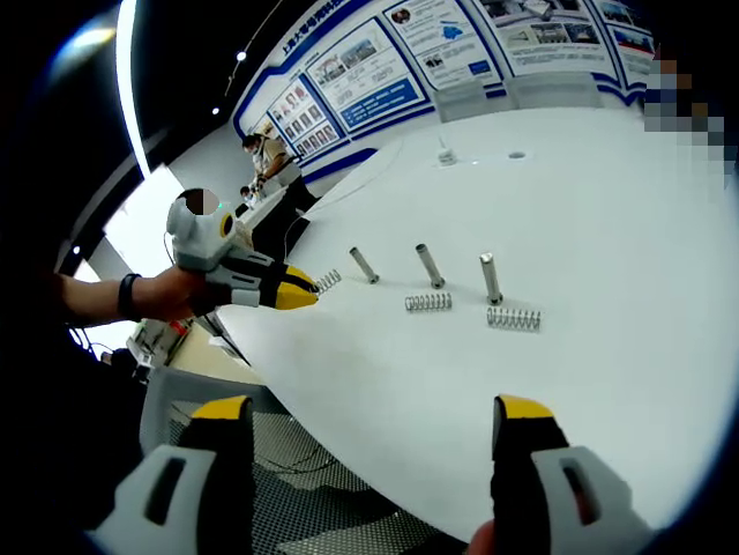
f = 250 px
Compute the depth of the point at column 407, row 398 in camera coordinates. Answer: 7.9 inches
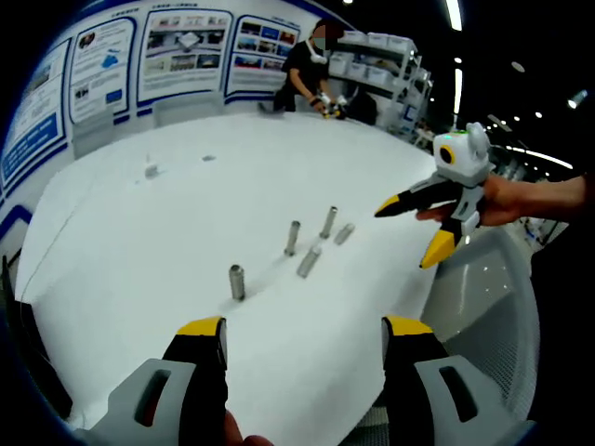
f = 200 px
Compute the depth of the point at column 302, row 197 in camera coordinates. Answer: 16.2 inches
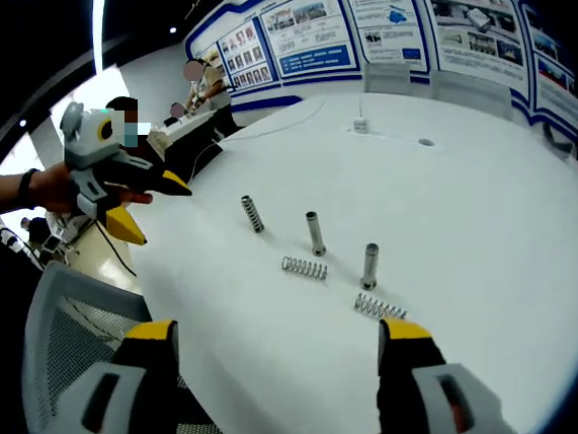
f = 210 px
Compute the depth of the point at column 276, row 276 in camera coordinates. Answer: 9.4 inches
